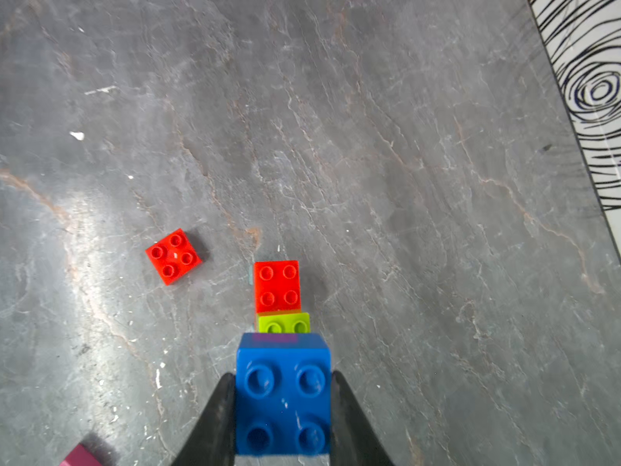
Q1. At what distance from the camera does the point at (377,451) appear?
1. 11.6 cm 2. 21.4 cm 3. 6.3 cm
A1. 3

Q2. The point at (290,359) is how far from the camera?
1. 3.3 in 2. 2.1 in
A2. 1

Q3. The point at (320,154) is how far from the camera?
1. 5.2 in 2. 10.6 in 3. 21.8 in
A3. 2

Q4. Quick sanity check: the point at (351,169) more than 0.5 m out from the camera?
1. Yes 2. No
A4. 2

